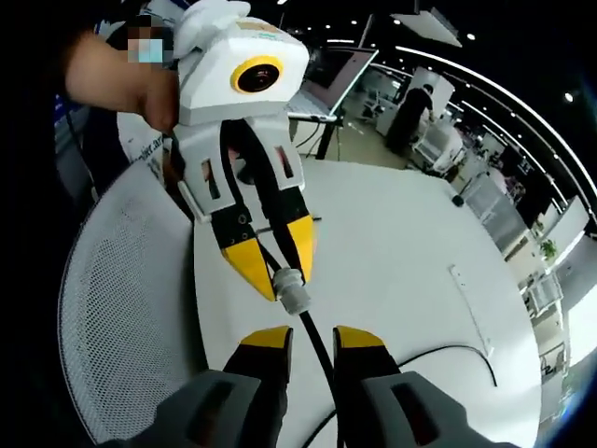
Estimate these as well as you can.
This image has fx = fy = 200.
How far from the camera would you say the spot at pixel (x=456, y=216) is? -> 65.2 cm.
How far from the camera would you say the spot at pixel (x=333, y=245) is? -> 37.8 cm.
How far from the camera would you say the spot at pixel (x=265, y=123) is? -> 12.5 cm.
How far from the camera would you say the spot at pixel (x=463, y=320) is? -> 32.9 cm.
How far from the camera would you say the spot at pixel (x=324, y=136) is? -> 65.0 cm.
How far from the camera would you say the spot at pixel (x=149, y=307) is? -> 17.9 cm.
